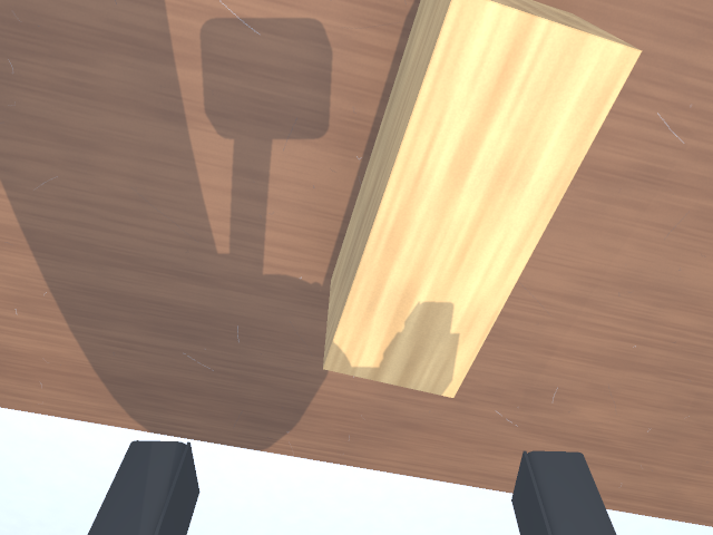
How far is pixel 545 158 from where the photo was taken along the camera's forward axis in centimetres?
18.0

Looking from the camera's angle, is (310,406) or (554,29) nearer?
(554,29)

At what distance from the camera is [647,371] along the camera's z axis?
0.319 meters

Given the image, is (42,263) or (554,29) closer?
(554,29)

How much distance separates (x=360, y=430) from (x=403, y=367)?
135 mm

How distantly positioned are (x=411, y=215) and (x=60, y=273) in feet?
0.646

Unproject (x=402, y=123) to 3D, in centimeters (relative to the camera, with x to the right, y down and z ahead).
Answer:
(1.5, -4.8, 18.5)

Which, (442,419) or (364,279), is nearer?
(364,279)

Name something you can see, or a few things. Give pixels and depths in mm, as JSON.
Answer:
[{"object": "block", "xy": [465, 183], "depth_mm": 185}]

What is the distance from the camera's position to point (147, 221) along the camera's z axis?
27.0cm

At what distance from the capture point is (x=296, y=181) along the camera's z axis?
257 mm

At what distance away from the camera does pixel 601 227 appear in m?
0.268

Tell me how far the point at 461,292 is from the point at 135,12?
16.7 cm

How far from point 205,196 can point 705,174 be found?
0.751 ft

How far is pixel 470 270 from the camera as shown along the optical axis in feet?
0.668

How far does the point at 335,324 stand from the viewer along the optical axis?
0.740ft

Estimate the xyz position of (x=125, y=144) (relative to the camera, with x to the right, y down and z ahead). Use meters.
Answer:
(-0.103, -0.055, 0.249)

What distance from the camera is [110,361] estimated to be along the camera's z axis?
32.0cm
